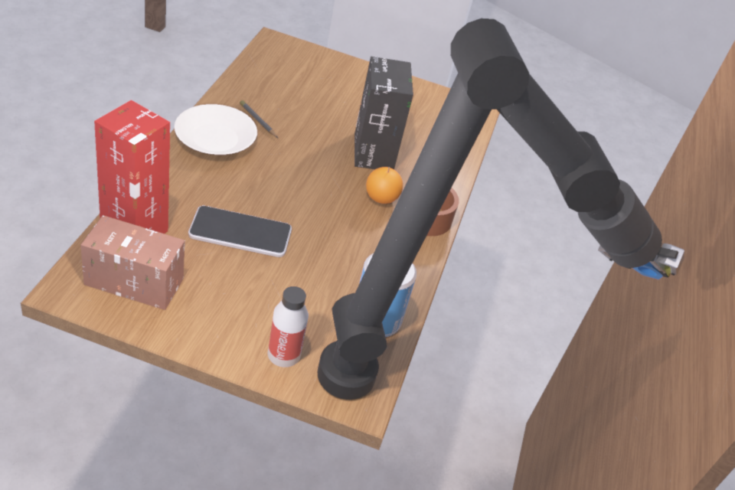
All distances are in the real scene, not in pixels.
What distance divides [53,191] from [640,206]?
211.7 cm

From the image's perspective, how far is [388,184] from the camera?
4.535 ft

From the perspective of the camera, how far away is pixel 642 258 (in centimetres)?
101.7

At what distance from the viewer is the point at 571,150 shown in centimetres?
87.7

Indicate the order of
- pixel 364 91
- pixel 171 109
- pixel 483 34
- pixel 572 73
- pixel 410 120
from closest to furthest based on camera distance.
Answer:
pixel 483 34, pixel 364 91, pixel 410 120, pixel 171 109, pixel 572 73

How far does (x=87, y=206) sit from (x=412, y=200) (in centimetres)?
194.2

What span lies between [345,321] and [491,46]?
0.41 metres

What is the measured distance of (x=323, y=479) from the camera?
2093 millimetres

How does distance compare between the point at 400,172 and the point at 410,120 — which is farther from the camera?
the point at 410,120

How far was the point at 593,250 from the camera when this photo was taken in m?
2.90

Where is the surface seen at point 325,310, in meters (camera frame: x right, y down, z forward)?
(-0.062, 0.096, 1.229)

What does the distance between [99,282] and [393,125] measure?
546mm

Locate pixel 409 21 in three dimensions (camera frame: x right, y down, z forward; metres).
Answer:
(0.152, -0.812, 3.065)

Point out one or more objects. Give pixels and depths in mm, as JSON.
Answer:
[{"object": "plate", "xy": [215, 129], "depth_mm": 1477}]

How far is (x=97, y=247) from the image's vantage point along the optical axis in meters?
1.13

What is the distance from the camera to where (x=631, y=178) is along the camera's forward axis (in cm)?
324.5

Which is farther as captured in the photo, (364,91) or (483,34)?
(364,91)

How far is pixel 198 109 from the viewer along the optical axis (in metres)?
1.48
